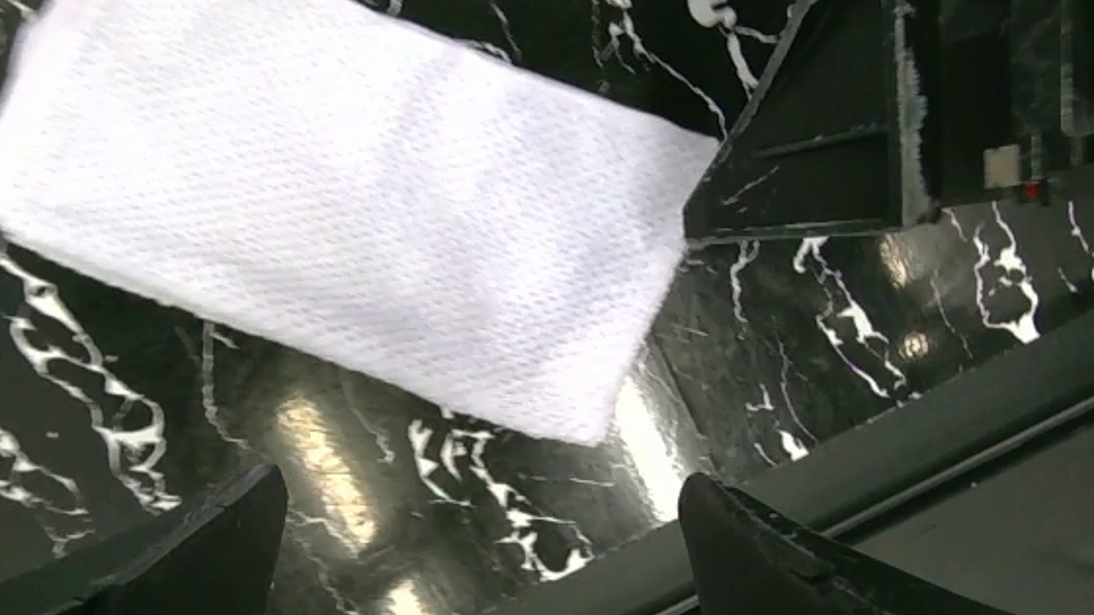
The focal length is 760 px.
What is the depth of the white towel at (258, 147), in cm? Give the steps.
Physical span ≈ 25.3 cm
Edges: (18, 47), (654, 313)
Span in pixels = √((654 - 18)² + (313 - 47)²) = 689 px
Distance from the camera = focal length × physical span / span in pixels = 760 × 25.3 / 689 = 27.9 cm
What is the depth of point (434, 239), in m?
0.284
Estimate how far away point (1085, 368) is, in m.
0.310
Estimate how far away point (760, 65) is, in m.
0.294
